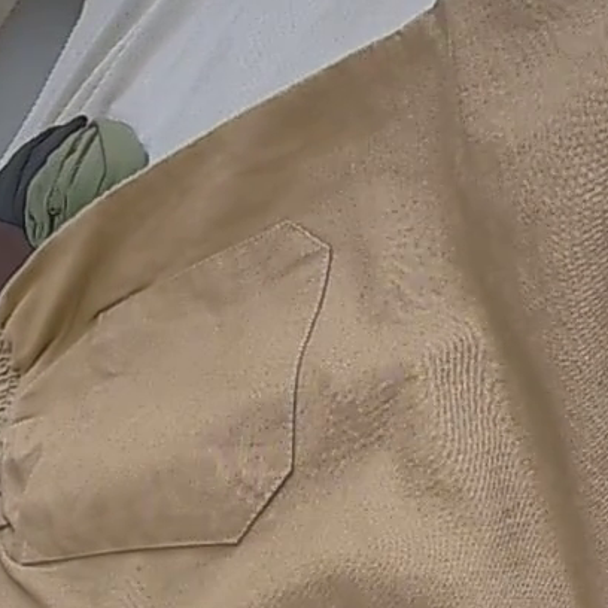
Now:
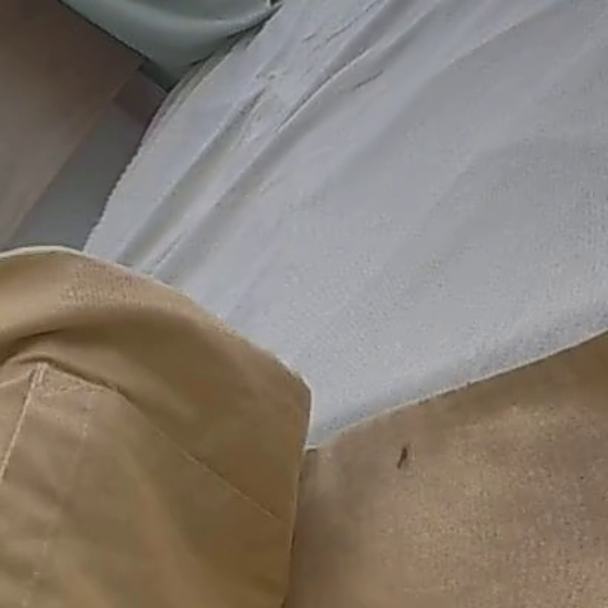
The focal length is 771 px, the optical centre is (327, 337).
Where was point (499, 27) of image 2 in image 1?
out of view
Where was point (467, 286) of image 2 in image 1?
out of view
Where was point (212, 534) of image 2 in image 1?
moved
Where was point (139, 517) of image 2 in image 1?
moved
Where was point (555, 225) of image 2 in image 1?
out of view
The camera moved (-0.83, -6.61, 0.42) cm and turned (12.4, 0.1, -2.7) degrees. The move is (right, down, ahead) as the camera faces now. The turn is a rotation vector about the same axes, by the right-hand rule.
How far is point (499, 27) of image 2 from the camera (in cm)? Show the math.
Match in image 1: out of view, so can't triangulate
Estimated depth ≈ 49.8 cm
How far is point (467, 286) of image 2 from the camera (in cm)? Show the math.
Match in image 1: out of view, so can't triangulate
Estimated depth ≈ 34.2 cm
